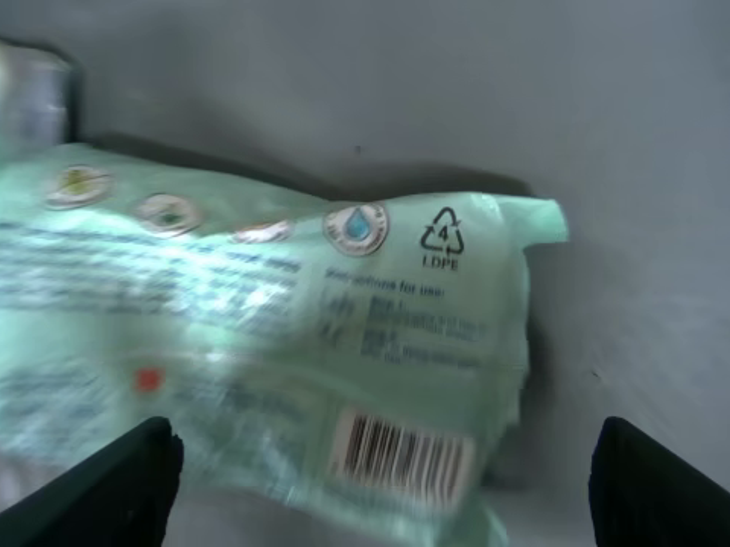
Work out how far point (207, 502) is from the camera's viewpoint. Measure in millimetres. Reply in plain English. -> The z-distance from the camera to point (207, 502) is 141 millimeters.
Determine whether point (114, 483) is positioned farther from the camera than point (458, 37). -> No.
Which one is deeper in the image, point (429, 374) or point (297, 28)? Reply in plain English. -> Between point (297, 28) and point (429, 374), the object deeper in the scene is point (297, 28).
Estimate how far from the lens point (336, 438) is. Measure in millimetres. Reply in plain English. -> Point (336, 438) lies at roughly 104 millimeters from the camera.
